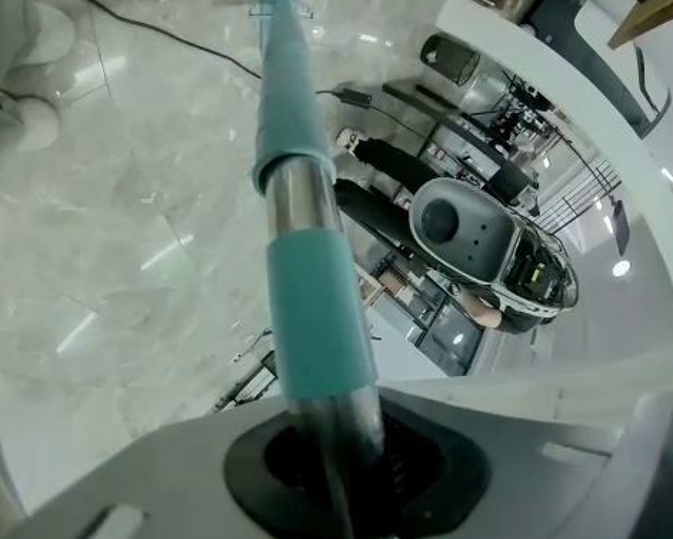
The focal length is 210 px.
Q: Quick one: the spot at (153, 308) nearer the lens than the spot at (227, 335)?
A. No
B. Yes
A: B
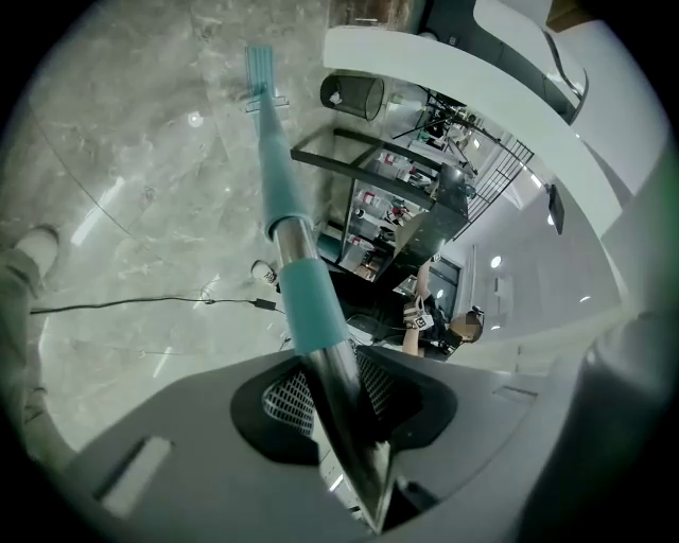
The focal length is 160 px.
Q: Quick one: the spot at (404, 186) nearer the lens than the spot at (311, 138)?
A. No
B. Yes
A: B
